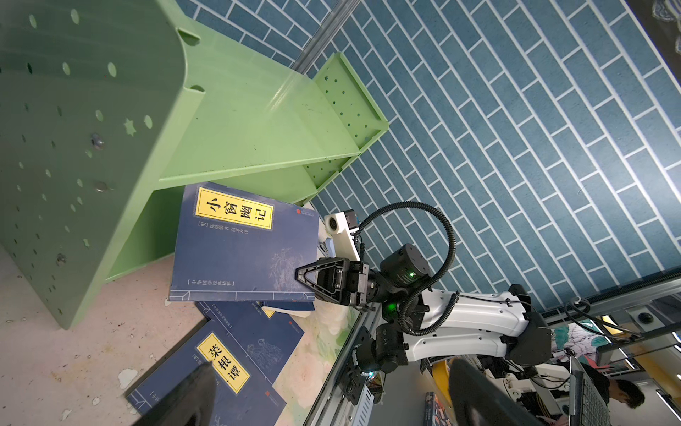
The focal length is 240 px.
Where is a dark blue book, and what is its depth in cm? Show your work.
Position in the image: (247, 237)
Opposite edges: (176, 240), (316, 251)
Span in the image = sqrt((316 - 176)^2 + (251 - 240)^2) = 140 px
Actual span ≈ 17.5 cm
Depth = focal length * actual span / span in the image = 240 * 17.5 / 140 = 30.0 cm
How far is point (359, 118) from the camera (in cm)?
55.7
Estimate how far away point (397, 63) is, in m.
0.677
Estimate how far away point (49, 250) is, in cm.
22.5
